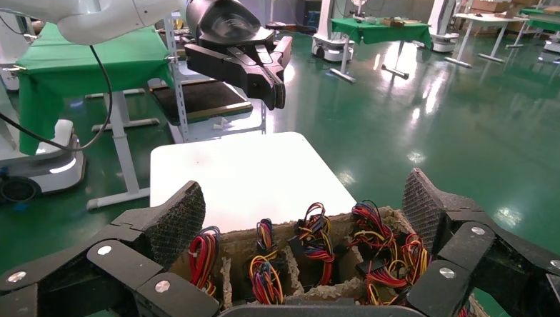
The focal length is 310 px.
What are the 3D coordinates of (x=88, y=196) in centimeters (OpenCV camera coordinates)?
(-108.2, 21.6, 175.6)

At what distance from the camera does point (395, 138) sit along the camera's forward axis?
2497mm

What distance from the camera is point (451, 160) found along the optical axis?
2.25 metres

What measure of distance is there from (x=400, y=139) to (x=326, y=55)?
223.6 centimetres

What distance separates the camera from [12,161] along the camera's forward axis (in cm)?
163.7

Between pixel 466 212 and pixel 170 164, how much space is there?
1.02 meters

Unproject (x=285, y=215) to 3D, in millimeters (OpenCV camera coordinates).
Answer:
(14, 152, 826)

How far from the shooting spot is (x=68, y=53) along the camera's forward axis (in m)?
1.29

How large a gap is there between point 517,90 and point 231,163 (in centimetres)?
375.1

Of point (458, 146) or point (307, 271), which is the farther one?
point (458, 146)

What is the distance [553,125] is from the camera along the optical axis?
2719mm

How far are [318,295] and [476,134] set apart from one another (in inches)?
106.96

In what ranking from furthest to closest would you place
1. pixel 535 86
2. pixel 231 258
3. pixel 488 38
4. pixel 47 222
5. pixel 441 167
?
pixel 488 38, pixel 535 86, pixel 441 167, pixel 47 222, pixel 231 258

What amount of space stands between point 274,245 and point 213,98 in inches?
71.15

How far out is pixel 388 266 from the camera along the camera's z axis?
43.1 centimetres

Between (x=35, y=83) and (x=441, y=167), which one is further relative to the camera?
(x=441, y=167)

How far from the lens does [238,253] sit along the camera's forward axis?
42.8 centimetres

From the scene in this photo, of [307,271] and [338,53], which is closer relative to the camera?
[307,271]

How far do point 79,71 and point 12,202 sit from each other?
1.05m

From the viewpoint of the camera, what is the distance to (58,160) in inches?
70.69

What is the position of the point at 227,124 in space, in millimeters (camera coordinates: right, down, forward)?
(-325, -210, 1933)

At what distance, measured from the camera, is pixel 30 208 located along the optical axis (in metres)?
1.67

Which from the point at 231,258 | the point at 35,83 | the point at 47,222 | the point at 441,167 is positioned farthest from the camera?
the point at 441,167
